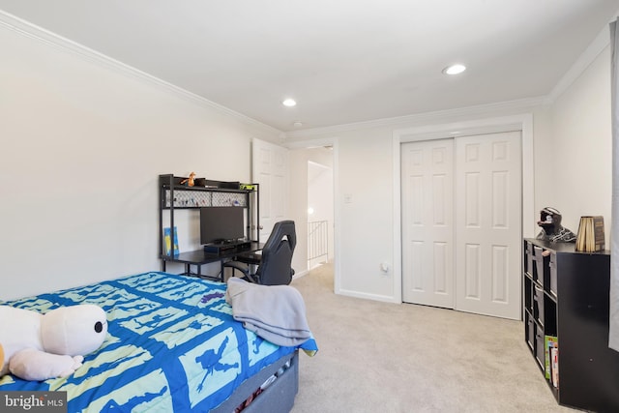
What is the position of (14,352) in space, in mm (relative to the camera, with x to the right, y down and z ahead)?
(-1073, 532, 1011)

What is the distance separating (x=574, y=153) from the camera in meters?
2.25

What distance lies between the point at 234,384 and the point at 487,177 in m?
3.25

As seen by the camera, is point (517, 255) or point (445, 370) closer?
point (445, 370)

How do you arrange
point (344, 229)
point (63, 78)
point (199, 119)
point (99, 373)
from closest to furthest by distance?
point (99, 373), point (63, 78), point (199, 119), point (344, 229)

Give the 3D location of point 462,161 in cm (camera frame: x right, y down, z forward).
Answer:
(180, -53, 327)

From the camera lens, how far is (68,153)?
193 centimetres

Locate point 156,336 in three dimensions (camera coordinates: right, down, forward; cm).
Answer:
(-69, 58, 124)

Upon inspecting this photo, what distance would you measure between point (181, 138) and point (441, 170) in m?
2.97

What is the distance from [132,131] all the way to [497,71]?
3.06m

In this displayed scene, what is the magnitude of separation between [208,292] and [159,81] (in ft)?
6.21

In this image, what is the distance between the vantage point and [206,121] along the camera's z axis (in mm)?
2988

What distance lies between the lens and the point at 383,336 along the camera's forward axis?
8.57ft

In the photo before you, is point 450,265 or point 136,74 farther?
point 450,265

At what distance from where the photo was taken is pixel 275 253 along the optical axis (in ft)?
7.77

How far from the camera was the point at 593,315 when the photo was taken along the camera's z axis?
5.37ft

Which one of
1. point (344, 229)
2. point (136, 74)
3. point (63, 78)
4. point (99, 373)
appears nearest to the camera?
point (99, 373)

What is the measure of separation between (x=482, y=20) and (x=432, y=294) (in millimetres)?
2888

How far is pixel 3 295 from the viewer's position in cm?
165

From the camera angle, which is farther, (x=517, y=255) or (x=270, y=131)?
(x=270, y=131)

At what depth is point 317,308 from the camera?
10.9 ft

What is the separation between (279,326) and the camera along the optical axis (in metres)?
1.49

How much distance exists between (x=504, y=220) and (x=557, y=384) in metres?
1.78
